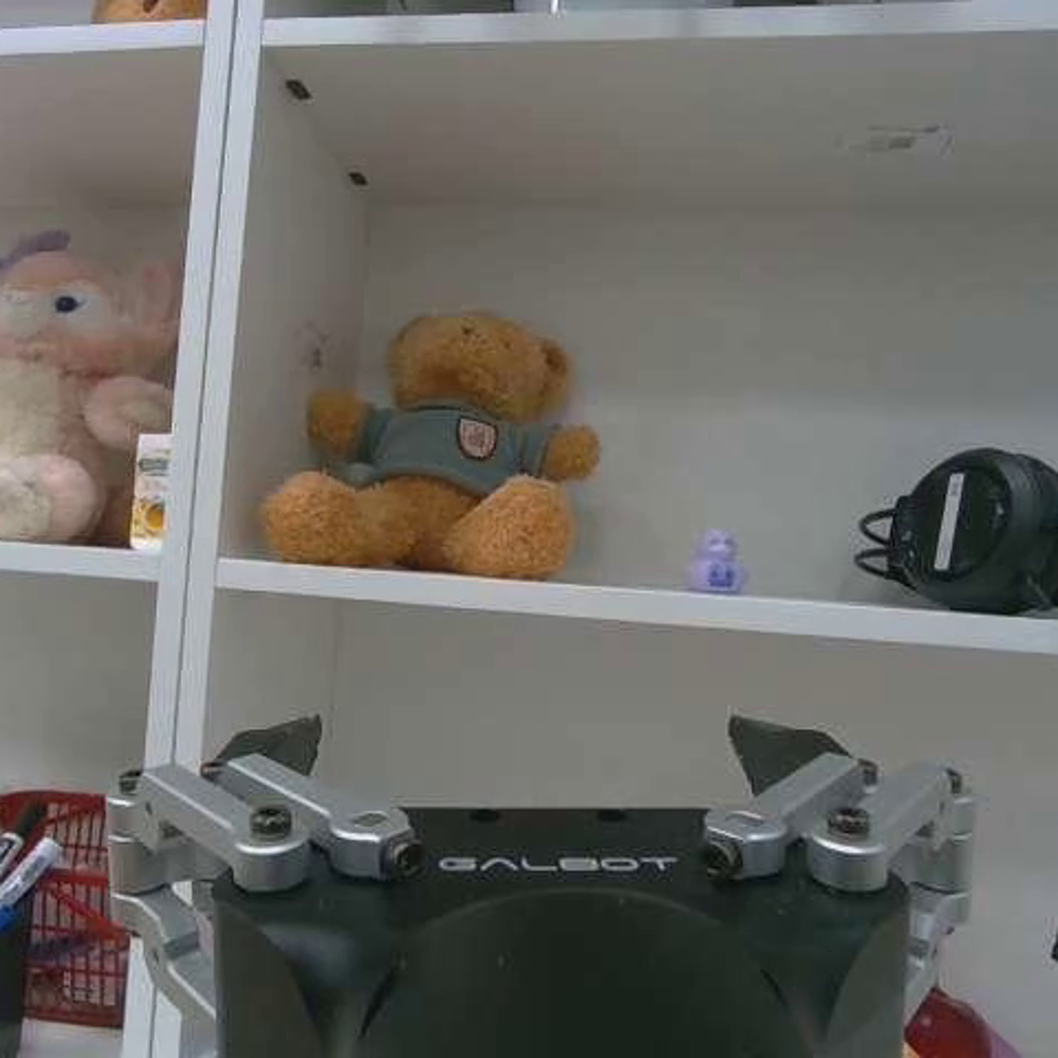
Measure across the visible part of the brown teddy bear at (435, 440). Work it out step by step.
Actual size ≈ 22.2 cm
Opposite edges: (308, 431), (599, 453)
Apparent size = √((599 - 308)² + (453 - 431)²) = 292 px
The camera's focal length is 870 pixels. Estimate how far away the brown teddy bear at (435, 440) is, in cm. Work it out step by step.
Depth = focal length · actual size / apparent size = 870 · 22.2 / 292 = 66.1 cm
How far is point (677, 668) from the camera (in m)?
0.711
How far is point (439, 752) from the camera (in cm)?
74.1
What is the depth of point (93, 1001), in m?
0.611
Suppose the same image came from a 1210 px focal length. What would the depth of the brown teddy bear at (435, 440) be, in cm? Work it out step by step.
Depth = focal length · actual size / apparent size = 1210 · 22.2 / 292 = 92.0 cm
